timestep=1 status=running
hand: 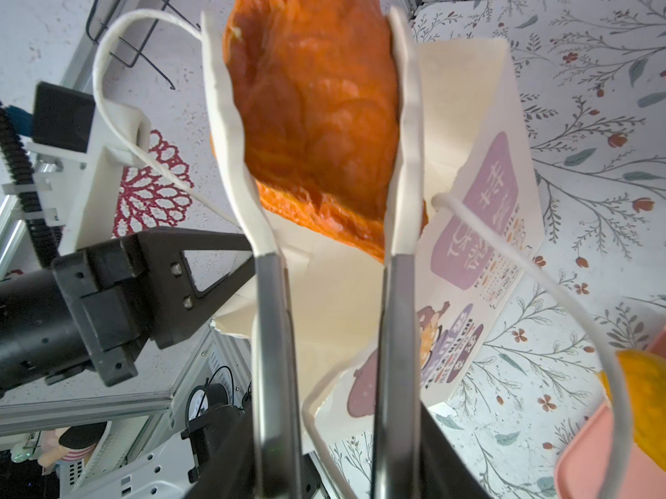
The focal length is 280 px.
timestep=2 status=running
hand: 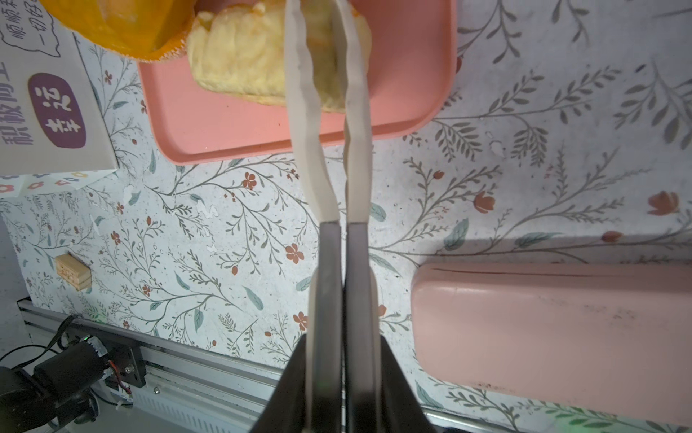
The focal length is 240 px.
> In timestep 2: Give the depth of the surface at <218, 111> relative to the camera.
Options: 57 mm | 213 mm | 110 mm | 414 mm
213 mm
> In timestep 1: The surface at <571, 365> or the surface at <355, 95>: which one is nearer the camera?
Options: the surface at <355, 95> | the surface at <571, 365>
the surface at <355, 95>
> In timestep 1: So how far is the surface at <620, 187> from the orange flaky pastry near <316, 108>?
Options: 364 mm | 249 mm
364 mm
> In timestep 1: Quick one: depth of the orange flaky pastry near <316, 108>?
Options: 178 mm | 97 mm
97 mm
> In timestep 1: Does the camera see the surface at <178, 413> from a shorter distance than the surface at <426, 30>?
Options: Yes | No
No
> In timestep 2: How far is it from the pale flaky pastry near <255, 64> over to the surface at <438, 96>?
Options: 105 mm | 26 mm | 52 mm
105 mm
